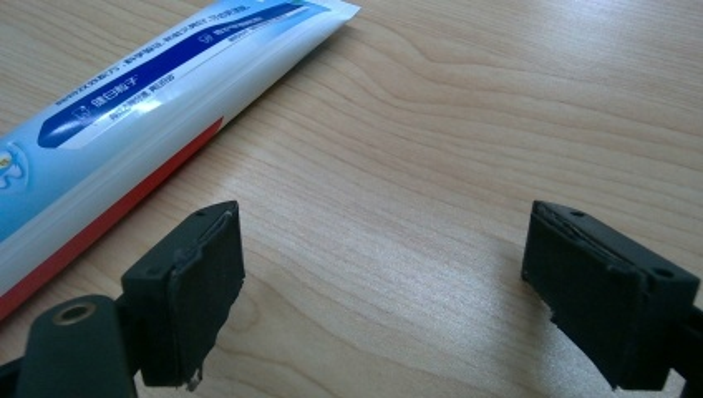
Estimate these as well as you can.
Kindly provide the distance between the surface at (x=295, y=118) and the surface at (x=519, y=17). (Unit: m)
roughly 0.110 meters
From this vantage point, how far off is the surface at (x=660, y=297)? (Unit: m)
roughly 0.056 meters
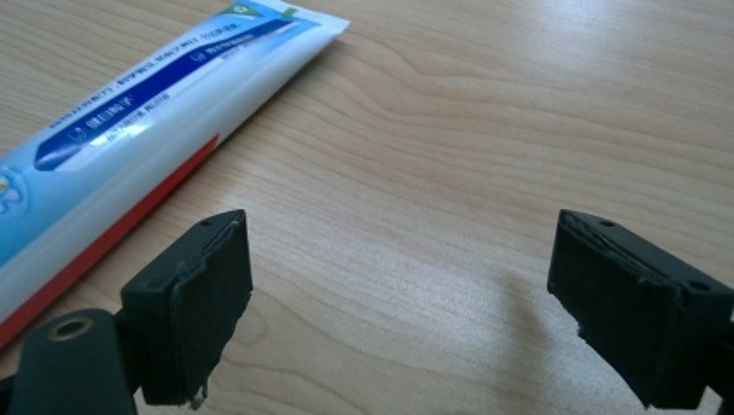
Kindly provide the distance between the surface at (x=258, y=132) and the surface at (x=622, y=211). (Unit: m)
roughly 0.135 meters
From this vantage point, how far off is the surface at (x=501, y=153)? (Unit: m)
roughly 0.140 meters
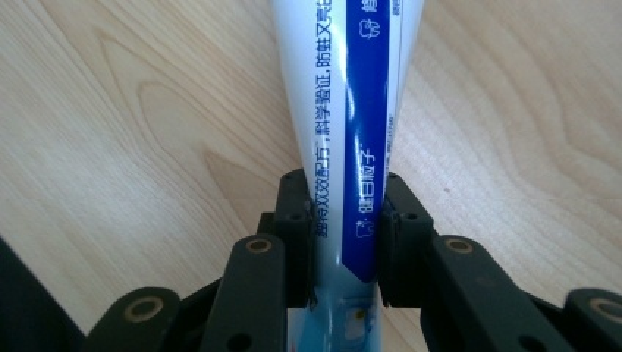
Kindly provide the distance between the surface at (x=179, y=91) and the surface at (x=28, y=229). (Unit: m)
roughly 0.096 meters
From this vantage point, how far off is the surface at (x=358, y=74)? (Unit: m)
roughly 0.074 meters
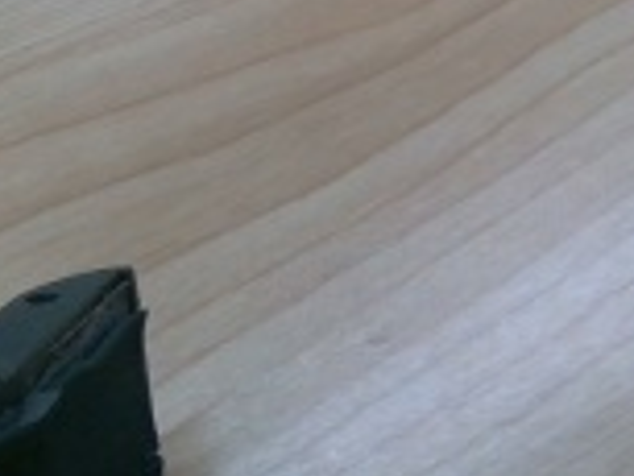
Kindly provide the distance between the surface at (x=60, y=382) and the surface at (x=64, y=391). (Unit: m)
roughly 0.001 meters
From this vantage point, how far off is the surface at (x=184, y=113)? (Unit: m)
roughly 0.143 meters
